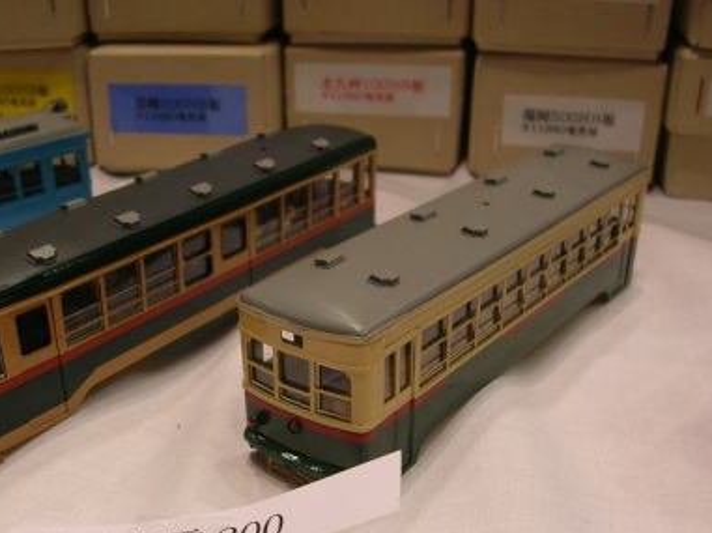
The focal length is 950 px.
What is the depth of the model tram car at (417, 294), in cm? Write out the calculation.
Edges: (246, 412), (639, 233)
Real span: about 9.8 cm
Span in pixels = sqrt((639 - 246)^2 + (412 - 233)^2) = 432 px
Depth = focal length * real span / span in pixels = 950 * 9.8 / 432 = 21.6 cm
